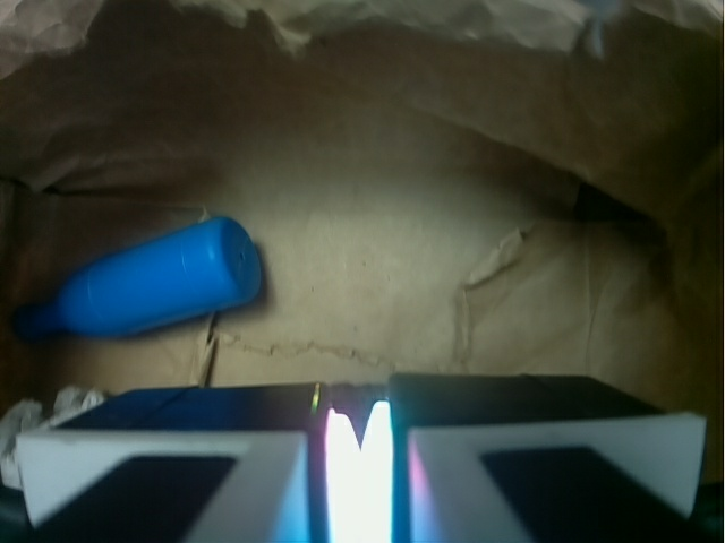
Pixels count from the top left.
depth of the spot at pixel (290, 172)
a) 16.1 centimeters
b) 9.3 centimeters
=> a)
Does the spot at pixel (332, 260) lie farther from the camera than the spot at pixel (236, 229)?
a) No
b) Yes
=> b)
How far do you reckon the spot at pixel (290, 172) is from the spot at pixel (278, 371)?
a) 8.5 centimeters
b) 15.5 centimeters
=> a)
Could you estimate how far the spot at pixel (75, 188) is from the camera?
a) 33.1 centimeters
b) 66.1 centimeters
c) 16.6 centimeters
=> c)
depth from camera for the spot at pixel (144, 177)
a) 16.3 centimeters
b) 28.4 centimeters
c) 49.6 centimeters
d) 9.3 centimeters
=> a)
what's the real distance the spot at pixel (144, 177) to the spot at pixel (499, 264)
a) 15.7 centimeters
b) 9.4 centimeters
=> a)
